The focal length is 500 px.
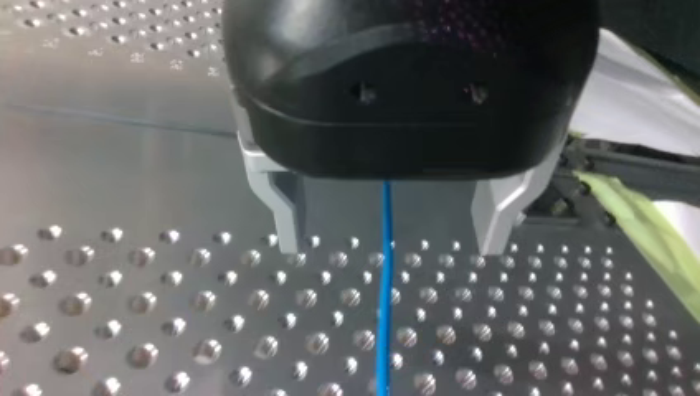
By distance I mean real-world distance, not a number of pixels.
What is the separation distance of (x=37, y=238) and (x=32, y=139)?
0.173ft

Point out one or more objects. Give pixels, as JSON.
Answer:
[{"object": "thin blue cable", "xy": [383, 289]}]

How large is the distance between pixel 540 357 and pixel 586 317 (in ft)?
0.16

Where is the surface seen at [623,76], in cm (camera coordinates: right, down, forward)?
(34.3, -17.6, 64.7)

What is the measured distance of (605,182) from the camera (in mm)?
374

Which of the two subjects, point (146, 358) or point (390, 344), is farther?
point (390, 344)

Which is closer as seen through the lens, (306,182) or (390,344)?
(390,344)

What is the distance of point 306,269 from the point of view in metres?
0.21

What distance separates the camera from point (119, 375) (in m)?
0.15

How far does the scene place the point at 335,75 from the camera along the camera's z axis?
0.247ft

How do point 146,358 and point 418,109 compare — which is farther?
point 146,358

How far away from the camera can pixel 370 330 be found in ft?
0.66

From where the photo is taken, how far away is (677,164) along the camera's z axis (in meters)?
0.50

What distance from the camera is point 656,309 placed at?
0.947ft

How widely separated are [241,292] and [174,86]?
0.436ft

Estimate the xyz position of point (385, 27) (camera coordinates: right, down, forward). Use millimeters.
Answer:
(4, -26, 71)

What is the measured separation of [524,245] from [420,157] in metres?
0.21

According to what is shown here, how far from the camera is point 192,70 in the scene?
0.28 meters
